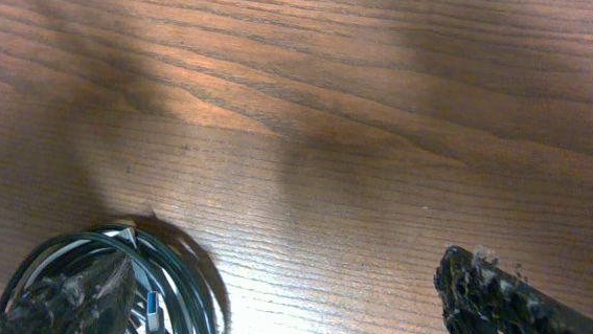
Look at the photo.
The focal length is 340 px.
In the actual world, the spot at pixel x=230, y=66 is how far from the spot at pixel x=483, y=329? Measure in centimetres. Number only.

18.5

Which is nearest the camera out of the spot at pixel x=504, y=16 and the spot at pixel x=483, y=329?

spot at pixel x=483, y=329

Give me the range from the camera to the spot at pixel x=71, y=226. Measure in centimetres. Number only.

20.1

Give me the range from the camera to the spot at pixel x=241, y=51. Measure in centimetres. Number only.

21.2

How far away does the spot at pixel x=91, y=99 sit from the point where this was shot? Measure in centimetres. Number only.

21.2

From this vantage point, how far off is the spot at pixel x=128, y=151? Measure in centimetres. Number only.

20.6

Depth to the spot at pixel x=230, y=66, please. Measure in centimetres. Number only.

21.1

